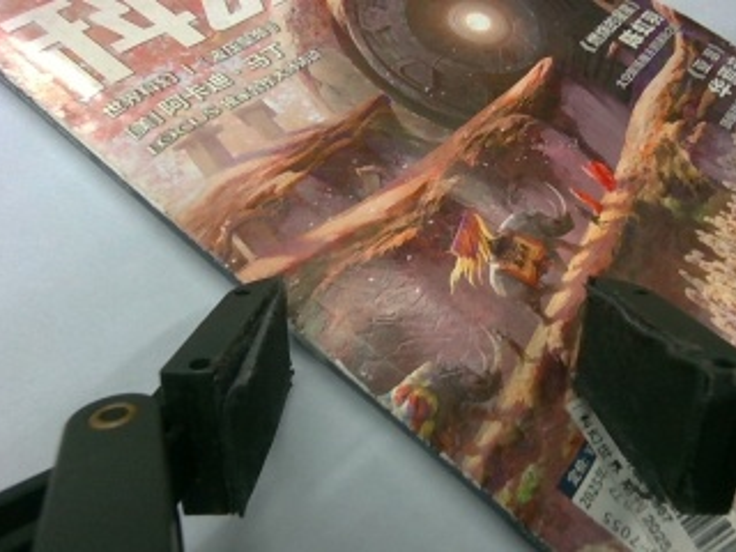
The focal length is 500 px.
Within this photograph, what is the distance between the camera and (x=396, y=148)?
0.135 metres

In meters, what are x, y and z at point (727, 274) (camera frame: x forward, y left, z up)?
(0.115, -0.087, 0.000)

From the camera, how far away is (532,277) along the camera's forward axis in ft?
0.352

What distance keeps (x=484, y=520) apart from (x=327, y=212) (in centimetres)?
7.3

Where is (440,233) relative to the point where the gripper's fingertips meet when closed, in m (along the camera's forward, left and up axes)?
(0.001, -0.001, 0.017)

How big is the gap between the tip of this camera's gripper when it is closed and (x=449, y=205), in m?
0.026

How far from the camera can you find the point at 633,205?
12.8 centimetres

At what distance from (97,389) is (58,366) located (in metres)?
0.010

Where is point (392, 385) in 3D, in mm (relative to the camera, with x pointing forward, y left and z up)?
(107, -5, -24)

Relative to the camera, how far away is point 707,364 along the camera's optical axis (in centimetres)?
6.1

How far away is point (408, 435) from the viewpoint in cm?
10.5

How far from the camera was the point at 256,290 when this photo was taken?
3.42 inches

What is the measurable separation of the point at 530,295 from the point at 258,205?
2.67 inches

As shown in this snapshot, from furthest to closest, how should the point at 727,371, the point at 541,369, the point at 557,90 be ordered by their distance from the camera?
1. the point at 557,90
2. the point at 541,369
3. the point at 727,371

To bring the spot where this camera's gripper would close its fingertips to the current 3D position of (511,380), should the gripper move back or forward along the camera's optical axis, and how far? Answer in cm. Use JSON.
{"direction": "back", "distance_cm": 1.9}

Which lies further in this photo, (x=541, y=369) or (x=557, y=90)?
(x=557, y=90)

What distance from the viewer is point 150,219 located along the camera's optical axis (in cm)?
13.0

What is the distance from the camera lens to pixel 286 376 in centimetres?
9.1

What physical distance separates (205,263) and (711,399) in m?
0.106

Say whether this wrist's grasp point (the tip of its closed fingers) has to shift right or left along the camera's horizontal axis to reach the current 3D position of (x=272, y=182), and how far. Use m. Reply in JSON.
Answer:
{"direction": "left", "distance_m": 0.039}

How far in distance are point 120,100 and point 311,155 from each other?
6.2cm

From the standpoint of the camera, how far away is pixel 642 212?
12.6 centimetres

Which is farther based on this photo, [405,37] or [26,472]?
[405,37]

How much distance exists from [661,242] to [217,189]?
11.3 centimetres

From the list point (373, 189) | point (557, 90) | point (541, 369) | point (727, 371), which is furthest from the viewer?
point (557, 90)

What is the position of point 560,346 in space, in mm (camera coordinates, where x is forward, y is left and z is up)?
(97, -38, -14)
